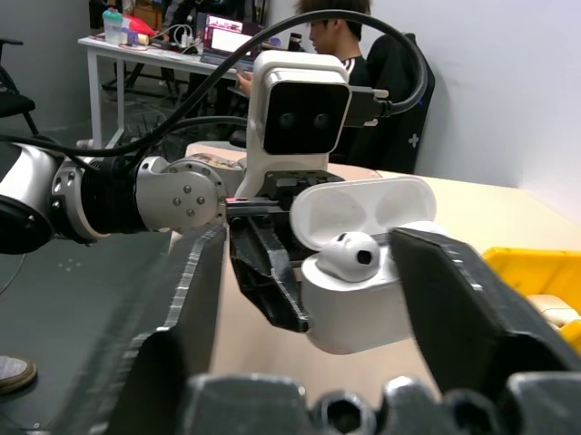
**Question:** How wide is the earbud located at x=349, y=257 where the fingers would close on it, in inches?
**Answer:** 0.6 in

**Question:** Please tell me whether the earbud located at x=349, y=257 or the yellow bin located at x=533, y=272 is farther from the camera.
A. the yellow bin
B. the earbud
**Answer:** A.

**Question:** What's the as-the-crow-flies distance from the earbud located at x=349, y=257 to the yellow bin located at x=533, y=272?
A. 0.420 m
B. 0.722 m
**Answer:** A.

